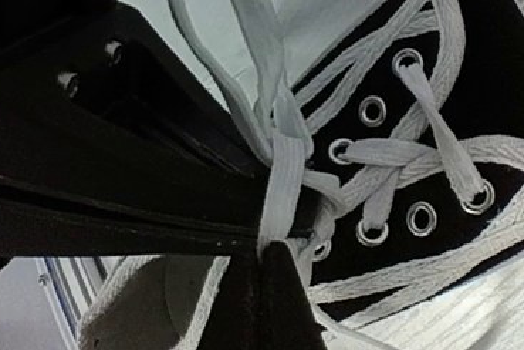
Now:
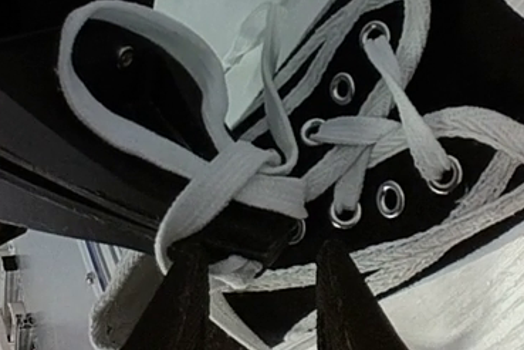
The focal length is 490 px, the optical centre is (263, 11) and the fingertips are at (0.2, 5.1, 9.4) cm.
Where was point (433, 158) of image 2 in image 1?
[469, 181]
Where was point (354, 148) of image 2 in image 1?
[385, 169]
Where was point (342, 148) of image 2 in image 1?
[373, 169]
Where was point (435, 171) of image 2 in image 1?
[469, 193]
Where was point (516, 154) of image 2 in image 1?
out of view
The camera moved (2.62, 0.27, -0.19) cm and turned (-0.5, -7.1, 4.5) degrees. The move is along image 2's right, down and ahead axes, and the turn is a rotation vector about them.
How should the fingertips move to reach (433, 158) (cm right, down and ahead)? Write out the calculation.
Match in image 1: (469, 181)
Lens distortion: too large to triangulate
Estimated depth ~ 9.6 cm
Right of the camera ~ 3.6 cm
Down from the camera ~ 3.1 cm
From the fingertips = (right, down, depth) - fingertips = (3.6, 3.1, 9.6) - (0.2, 5.1, 9.4) = (3.4, -2.0, 0.2) cm
Between the fingers? maybe
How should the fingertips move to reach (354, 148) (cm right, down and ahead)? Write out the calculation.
Match in image 1: (385, 169)
Lens distortion: noticeable, but triangulation still works here
With the camera's turn undone = (385, 169) rotated by (0.5, 7.1, -4.5) degrees = (464, 158)
Disparity in x = 464 - 354 = 110 px
Pixels from centre = 464 - 263 = 201 px
Depth = (focal length * move right - pixels from centre * move ahead) / disparity = (490 * 2.62 - 201 * (-0.19)) / 110 = (1283.8 - (-38.19)) / 110 = 1321.99 / 110 = 12.0 cm
Right of the camera ~ 2.3 cm
Down from the camera ~ 3.5 cm
From the fingertips = (right, down, depth) - fingertips = (2.3, 3.5, 12.0) - (0.2, 5.1, 9.4) = (2.1, -1.6, 2.6) cm
Between the fingers? no
